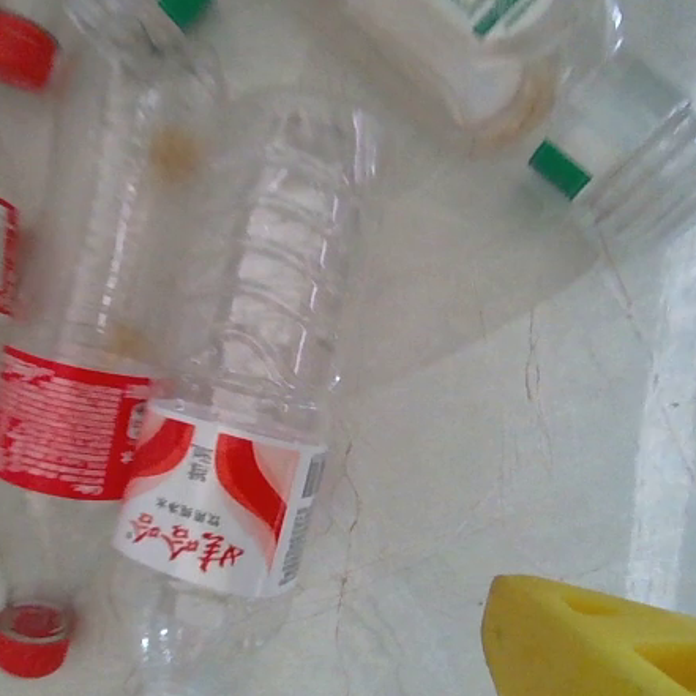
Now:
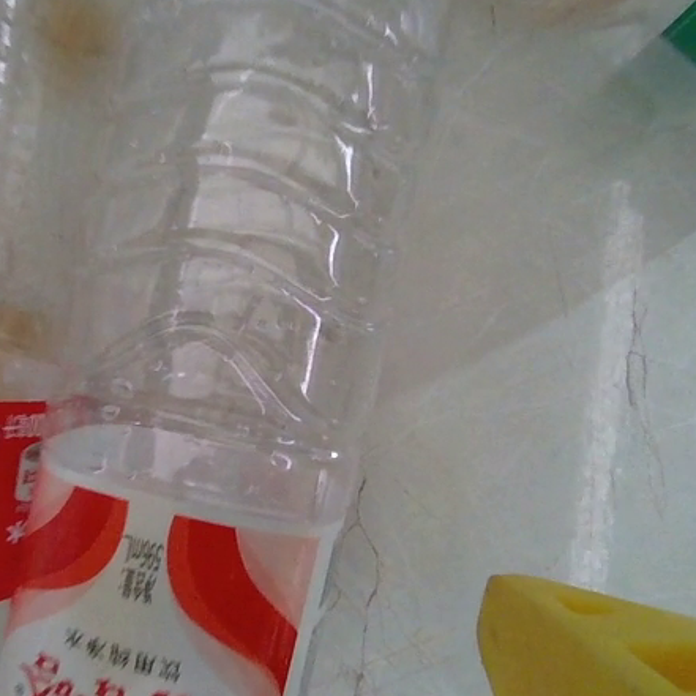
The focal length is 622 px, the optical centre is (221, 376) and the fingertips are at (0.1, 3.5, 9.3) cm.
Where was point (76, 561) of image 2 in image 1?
[164, 459]
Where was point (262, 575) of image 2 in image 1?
[266, 468]
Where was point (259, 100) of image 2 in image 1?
[273, 213]
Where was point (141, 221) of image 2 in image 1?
[208, 275]
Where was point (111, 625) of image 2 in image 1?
[182, 495]
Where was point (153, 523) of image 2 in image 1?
[208, 437]
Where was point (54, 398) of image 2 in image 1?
[153, 377]
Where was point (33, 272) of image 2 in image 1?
[145, 303]
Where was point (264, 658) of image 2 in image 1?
[266, 518]
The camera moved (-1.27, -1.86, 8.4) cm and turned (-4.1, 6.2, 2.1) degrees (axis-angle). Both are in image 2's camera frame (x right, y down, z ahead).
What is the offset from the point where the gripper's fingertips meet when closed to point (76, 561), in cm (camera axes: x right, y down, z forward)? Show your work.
Match in image 1: (164, 459)
Lens distortion: small
With the camera's turn undone = (164, 459) rotated by (4.1, -6.2, -2.1) degrees = (98, 418)
Disparity in y = 418 - 561 = -143 px
Pixels from centre = 418 - 376 = 42 px
Depth = (focal length · move down - pixels from centre · move ahead) / disparity = (622 · (-1.86) - 42 · 8.4) / (-143) = (-1156.92 - 352.8) / (-143) = -1509.72 / (-143) = 10.6 cm
Right of the camera = (x - centre x) · depth / focal length = (76 - 221) · 10.6 / 622 = -2.5 cm
Down from the camera = (y - centre y) · depth / focal length = (561 - 376) · 10.6 / 622 = 3.2 cm
Offset = (right, down, depth) - fingertips = (-2.5, 3.2, 10.6) - (0.1, 3.5, 9.3) = (-2.6, -0.3, 1.3) cm
Between the fingers? maybe
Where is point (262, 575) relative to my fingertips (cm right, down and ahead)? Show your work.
Match in image 1: (266, 468)
Lens distortion: small
With the camera's turn undone = (266, 468) rotated by (4.1, -6.2, -2.1) degrees = (201, 422)
Disparity in y = 422 - 575 = -153 px
Pixels from centre = 422 - 376 = 46 px
Depth = (focal length · move down - pixels from centre · move ahead) / disparity = (622 · (-1.86) - 46 · 8.4) / (-153) = (-1156.92 - 386.4) / (-153) = -1543.32 / (-153) = 10.1 cm
Right of the camera = (x - centre x) · depth / focal length = (262 - 221) · 10.1 / 622 = 0.7 cm
Down from the camera = (y - centre y) · depth / focal length = (575 - 376) · 10.1 / 622 = 3.2 cm
Offset = (right, down, depth) - fingertips = (0.7, 3.2, 10.1) - (0.1, 3.5, 9.3) = (0.6, -0.3, 0.8) cm
Between the fingers? maybe
